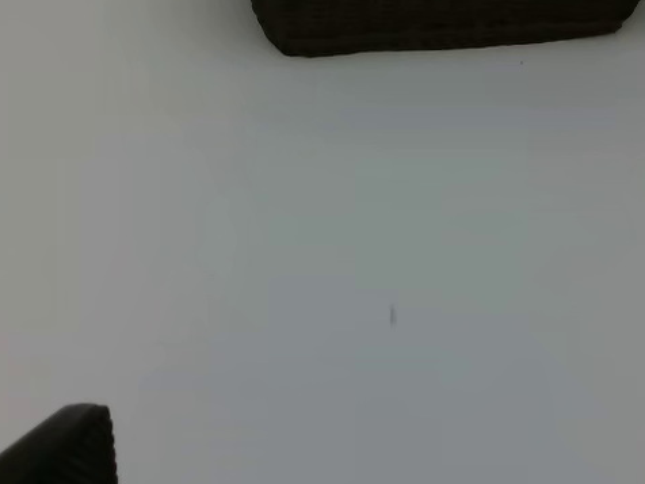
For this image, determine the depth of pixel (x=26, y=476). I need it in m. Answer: The camera is 0.090 m from pixel (x=26, y=476).
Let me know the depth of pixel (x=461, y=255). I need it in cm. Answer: It's roughly 43.3 cm from the lens.
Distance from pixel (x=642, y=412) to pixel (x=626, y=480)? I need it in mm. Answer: Roughly 34 mm.
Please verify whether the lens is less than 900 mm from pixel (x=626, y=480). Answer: yes
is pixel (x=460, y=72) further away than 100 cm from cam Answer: no
